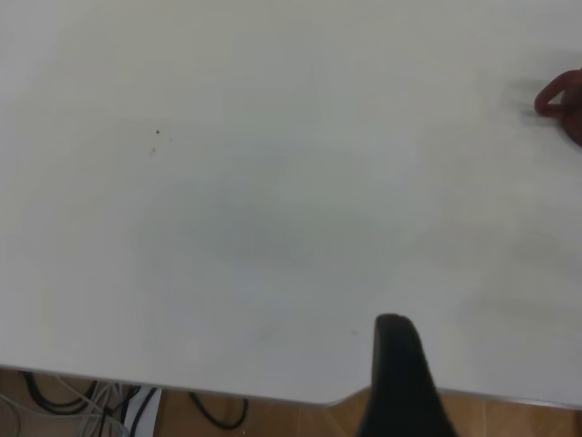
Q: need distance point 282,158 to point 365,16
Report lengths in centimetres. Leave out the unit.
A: 21.4
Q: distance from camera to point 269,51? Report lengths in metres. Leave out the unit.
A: 0.622
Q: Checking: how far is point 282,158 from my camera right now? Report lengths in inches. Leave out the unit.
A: 22.1
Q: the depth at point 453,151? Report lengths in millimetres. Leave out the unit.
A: 575
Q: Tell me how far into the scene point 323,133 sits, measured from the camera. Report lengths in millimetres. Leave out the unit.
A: 578
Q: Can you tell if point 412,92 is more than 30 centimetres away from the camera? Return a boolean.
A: True
